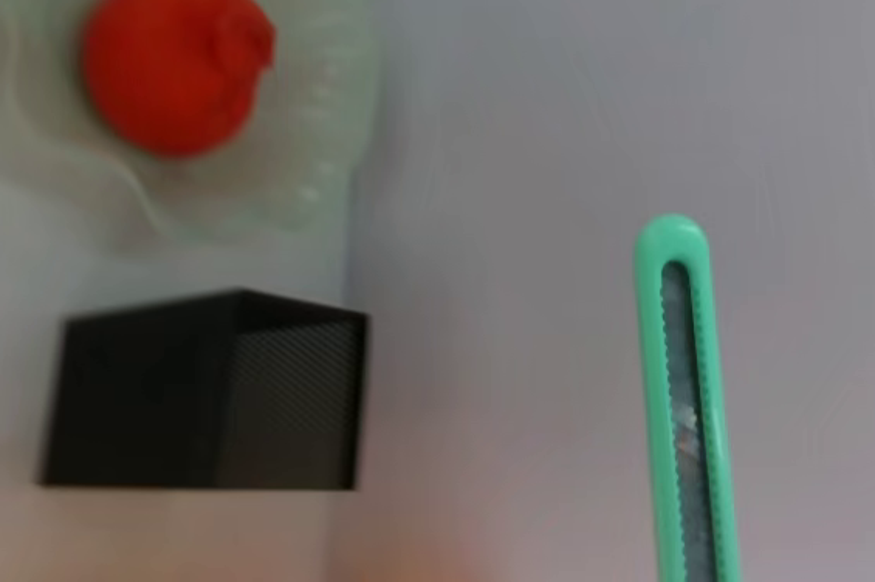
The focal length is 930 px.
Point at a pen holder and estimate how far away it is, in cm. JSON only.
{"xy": [206, 390], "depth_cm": 32.9}
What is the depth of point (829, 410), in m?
0.365
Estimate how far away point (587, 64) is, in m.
0.471
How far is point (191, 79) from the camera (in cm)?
40.2
